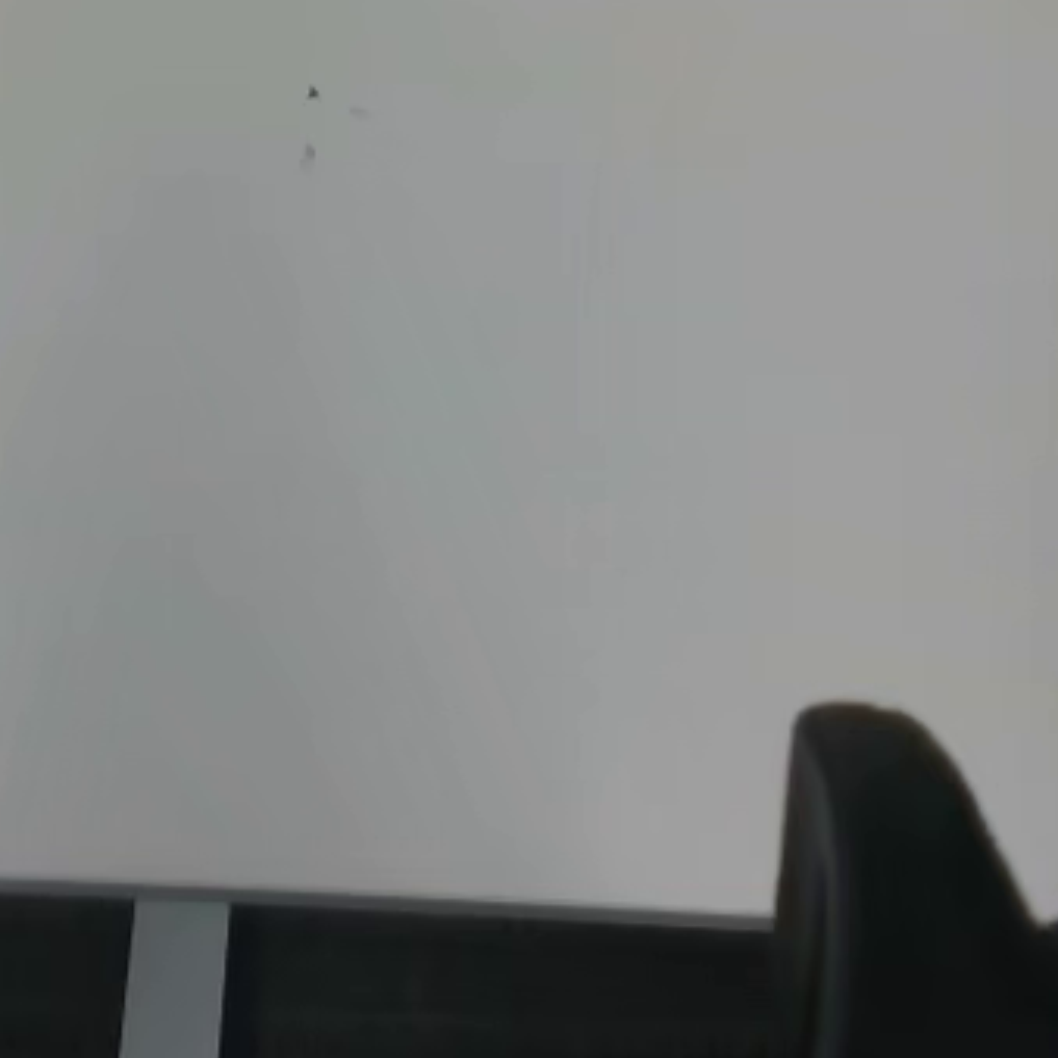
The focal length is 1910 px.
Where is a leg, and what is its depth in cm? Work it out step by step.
Pixel: (170, 1009)
Endpoints: (124, 1013), (220, 1021)
Size in the image = √((220 - 124)² + (1021 - 1013)²) = 96 px
True size ≈ 6.4 cm
Distance = focal length · true size / size in the image = 1910 · 6.4 / 96 = 127.3 cm
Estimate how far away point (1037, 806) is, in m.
0.47
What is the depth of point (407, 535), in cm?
50.5
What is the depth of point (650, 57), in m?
0.57
